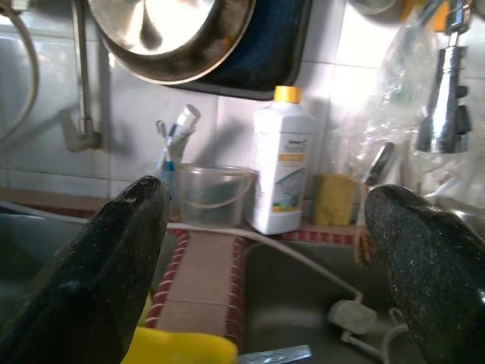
Question: How wide do my fingers need to spread to hold the white bottle in inches? No need to be exact.
Answer: 3

Question: Tell me the actual length of the white bottle. Use inches. No need to be exact.
Answer: 9

Question: Identify the one closer to the camera: the metal tap @ 445,129 or the white bottle.
Answer: metal tap

